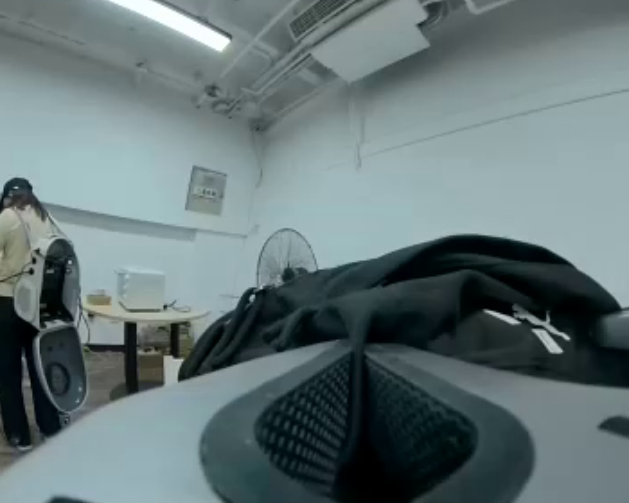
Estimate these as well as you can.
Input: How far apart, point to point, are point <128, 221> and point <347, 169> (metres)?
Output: 2.567 metres
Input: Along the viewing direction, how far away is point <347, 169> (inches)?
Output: 97.9 inches
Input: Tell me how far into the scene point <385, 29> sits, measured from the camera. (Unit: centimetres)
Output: 156.0 centimetres
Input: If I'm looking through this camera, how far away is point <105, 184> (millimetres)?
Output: 2670 millimetres
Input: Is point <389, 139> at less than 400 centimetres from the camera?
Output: yes
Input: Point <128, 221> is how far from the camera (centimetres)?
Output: 292.0 centimetres
